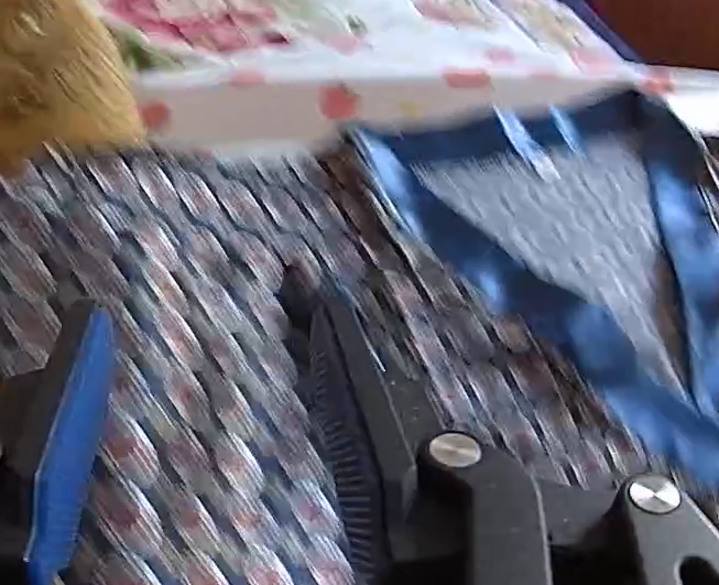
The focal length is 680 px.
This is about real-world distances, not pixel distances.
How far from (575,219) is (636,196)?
5.8 cm

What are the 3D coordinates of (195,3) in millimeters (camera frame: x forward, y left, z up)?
(946, 242, 436)

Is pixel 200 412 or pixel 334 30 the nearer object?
pixel 200 412

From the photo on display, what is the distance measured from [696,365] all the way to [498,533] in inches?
10.57

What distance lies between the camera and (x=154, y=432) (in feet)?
0.61

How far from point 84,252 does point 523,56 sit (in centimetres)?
55.9

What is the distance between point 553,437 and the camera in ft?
0.84

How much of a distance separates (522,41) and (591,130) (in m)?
0.74

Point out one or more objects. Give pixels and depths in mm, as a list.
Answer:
- floral blanket (285, 11): 981 mm

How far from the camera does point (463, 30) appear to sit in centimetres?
104.8

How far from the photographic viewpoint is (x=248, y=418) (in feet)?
0.71

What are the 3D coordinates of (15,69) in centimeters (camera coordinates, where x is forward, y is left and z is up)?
(25.1, 14.5, 9.2)

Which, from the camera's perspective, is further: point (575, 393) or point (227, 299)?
point (575, 393)

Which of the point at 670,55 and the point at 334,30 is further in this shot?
the point at 670,55

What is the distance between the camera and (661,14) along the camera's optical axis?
1586mm

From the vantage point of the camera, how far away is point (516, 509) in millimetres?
73

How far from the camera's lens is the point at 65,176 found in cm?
22.2

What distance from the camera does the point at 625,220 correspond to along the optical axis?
35.6 centimetres
